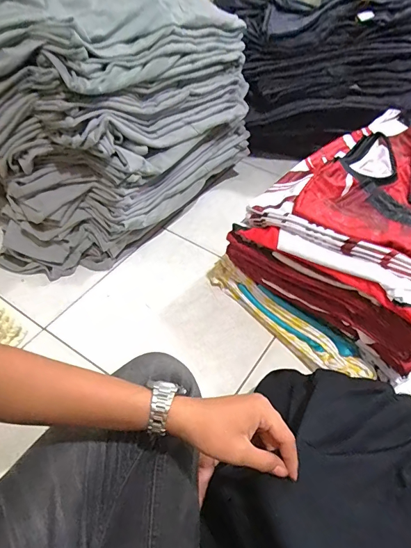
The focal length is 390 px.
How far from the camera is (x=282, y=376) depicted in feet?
2.04

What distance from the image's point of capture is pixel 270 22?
933 mm

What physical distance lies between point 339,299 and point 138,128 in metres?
0.49

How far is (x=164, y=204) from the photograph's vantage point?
892 millimetres

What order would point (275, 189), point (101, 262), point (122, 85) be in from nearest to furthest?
point (122, 85), point (275, 189), point (101, 262)

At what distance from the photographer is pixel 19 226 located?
0.78 metres

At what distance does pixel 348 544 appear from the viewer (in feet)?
1.48

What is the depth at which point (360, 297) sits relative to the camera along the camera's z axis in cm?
63.4

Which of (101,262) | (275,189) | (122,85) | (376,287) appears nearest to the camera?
(376,287)

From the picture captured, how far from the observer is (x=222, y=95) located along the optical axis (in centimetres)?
90.1

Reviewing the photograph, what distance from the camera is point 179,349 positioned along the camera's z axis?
0.76m

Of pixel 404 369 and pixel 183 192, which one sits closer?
pixel 404 369

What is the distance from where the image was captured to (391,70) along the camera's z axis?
944 mm

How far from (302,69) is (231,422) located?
87.1 cm

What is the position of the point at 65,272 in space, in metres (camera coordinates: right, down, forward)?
(-0.310, -0.002, 0.844)

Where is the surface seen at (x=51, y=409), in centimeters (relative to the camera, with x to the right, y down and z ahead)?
(-15.6, 13.7, 37.2)

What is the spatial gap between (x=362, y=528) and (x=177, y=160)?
0.74 meters

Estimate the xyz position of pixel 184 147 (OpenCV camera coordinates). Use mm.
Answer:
(-47, -273, 868)

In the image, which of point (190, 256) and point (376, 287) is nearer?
point (376, 287)

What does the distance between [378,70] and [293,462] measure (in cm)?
91.0

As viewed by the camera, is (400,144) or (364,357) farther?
(400,144)

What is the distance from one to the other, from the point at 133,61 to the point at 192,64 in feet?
0.53

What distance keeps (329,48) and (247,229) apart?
0.50 meters
